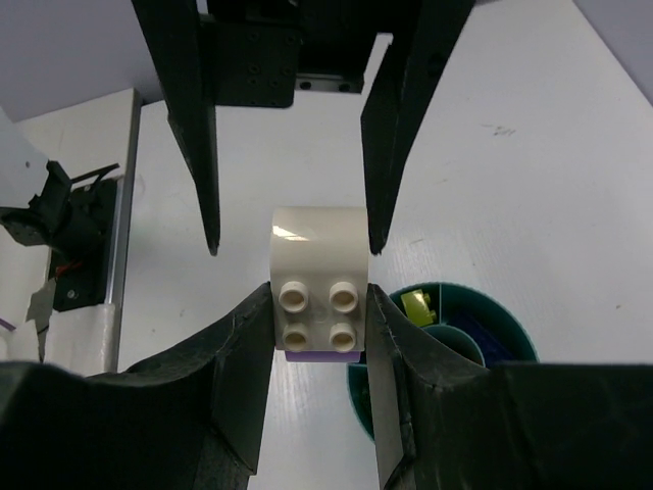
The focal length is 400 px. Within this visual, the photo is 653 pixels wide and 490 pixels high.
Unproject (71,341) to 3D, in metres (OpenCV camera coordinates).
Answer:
(-0.330, 0.124, 0.499)

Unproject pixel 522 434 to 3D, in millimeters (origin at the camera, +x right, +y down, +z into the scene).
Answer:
(15, 15, 31)

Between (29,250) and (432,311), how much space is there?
60.1 cm

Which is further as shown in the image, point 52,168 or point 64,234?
point 64,234

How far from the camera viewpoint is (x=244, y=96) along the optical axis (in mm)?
186

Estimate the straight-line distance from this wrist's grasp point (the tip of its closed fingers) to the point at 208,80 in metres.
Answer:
0.090

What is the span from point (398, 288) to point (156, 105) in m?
0.522

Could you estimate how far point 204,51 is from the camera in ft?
0.471

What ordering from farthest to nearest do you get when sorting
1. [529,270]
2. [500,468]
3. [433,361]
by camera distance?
[529,270]
[433,361]
[500,468]

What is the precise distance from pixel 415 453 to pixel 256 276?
0.441m

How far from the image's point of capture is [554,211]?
44.8 cm

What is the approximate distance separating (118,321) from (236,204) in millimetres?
210

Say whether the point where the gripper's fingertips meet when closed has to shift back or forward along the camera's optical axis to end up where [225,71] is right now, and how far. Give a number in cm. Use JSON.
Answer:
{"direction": "forward", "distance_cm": 2.2}

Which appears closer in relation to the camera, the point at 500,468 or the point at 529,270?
the point at 500,468

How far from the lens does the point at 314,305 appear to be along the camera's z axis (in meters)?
0.132

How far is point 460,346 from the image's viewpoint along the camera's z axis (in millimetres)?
311

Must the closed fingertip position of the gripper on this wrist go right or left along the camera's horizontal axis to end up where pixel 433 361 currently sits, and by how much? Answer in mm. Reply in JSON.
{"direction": "right", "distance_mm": 24}

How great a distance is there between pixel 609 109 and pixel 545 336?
304mm

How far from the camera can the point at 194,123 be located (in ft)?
0.469

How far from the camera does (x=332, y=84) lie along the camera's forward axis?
0.650 feet

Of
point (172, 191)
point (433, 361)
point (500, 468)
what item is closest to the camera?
point (500, 468)

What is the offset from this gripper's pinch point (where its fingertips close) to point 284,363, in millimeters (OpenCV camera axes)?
(-50, 113, 286)

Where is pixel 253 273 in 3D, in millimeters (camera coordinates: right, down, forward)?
(-100, 37, 493)

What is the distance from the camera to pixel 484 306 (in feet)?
1.128

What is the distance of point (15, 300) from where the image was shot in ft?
1.842

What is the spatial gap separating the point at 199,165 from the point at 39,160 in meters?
0.391

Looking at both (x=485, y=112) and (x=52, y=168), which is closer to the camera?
(x=52, y=168)
